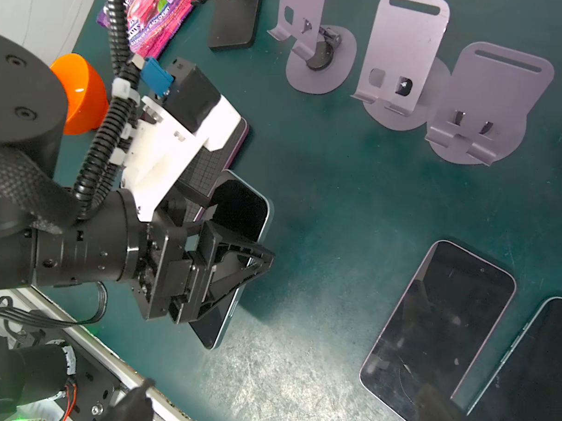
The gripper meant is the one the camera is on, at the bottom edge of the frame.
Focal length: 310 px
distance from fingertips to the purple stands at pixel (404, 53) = 27.3 cm
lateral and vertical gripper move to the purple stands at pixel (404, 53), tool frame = right 10.5 cm, then up 9.0 cm
